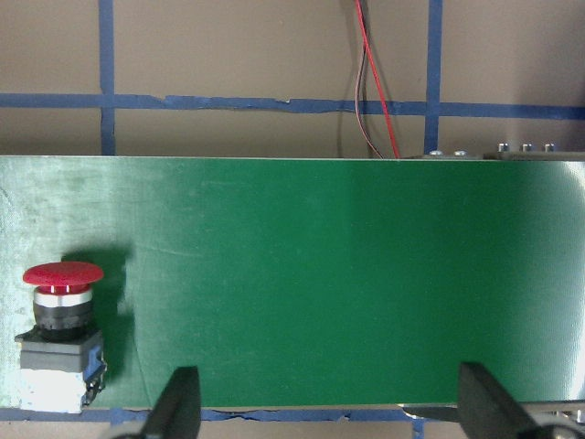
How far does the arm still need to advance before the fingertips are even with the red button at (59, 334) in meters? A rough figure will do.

0.07

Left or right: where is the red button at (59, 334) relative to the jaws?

left

